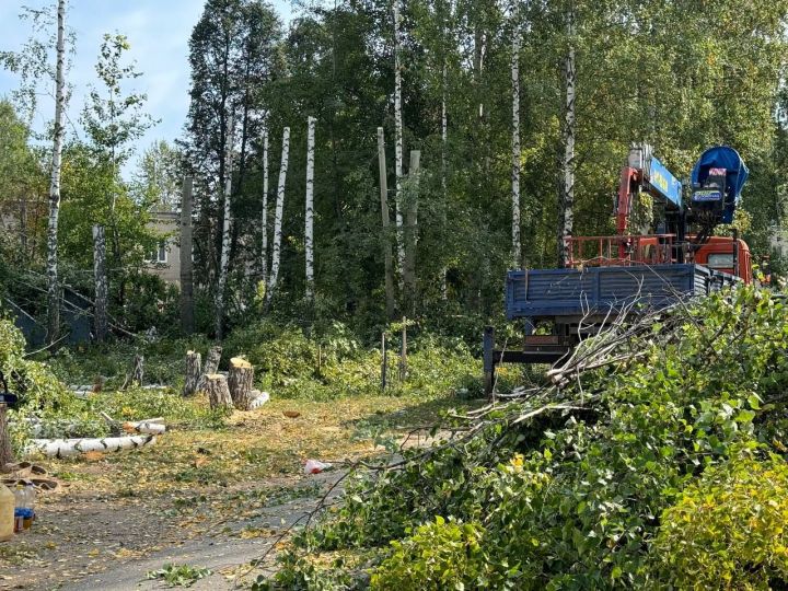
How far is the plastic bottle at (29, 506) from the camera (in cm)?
834.4
